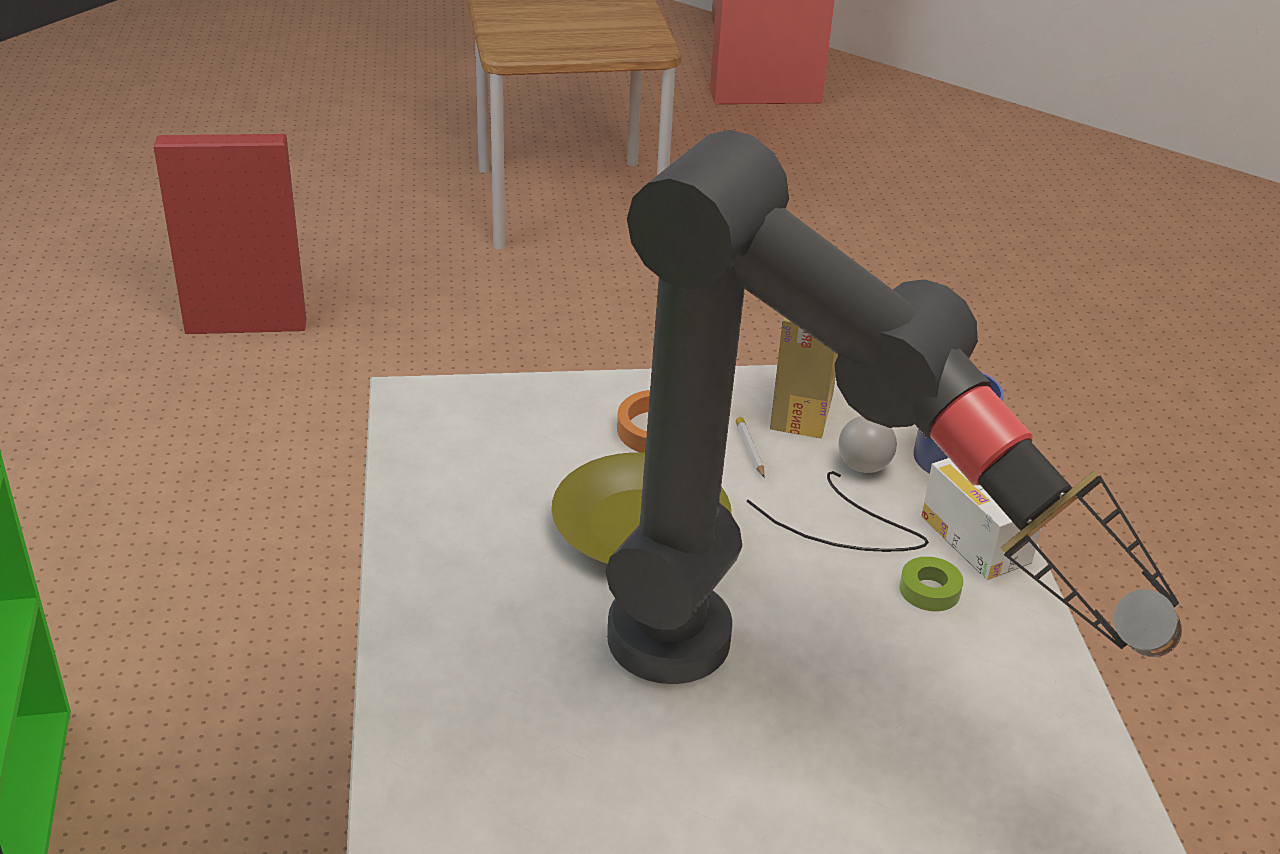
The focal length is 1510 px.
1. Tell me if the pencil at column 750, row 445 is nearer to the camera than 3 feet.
No.
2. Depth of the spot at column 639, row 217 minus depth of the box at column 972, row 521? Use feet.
-1.4 feet.
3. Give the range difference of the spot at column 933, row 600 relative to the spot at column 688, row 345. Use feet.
1.0 feet.
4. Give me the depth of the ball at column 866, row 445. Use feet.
5.6 feet.
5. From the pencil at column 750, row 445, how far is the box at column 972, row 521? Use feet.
0.9 feet.
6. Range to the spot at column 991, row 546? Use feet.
5.2 feet.
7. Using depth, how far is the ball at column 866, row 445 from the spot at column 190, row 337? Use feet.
6.2 feet.
